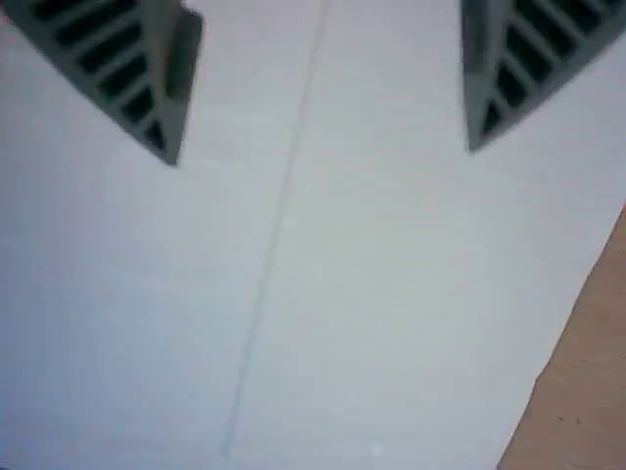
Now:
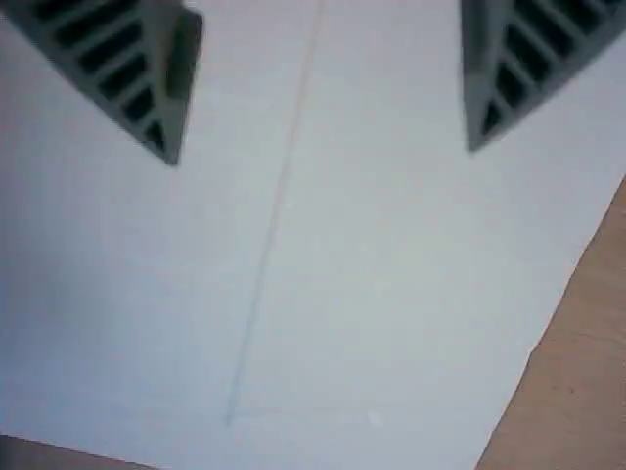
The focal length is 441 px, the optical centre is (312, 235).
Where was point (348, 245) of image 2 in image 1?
[348, 235]
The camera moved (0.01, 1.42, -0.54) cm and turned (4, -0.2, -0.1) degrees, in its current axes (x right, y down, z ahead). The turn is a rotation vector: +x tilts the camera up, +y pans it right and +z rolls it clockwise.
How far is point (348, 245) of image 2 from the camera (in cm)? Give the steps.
Same point in image 1: (348, 235)
Lens distortion: small
Without the rotation = (348, 235) rotated by (-4, 0.2, 0.1) degrees = (350, 266)
Parallax in y = 266 - 245 = 21 px
Pixels from centre = 266 - 235 = 31 px
Depth = (focal length * move down - pixels from centre * move ahead) / parallax = (441 * 1.42 - 31 * (-0.54)) / 21 = (626.22 - (-16.74)) / 21 = 642.96 / 21 = 30.6 cm
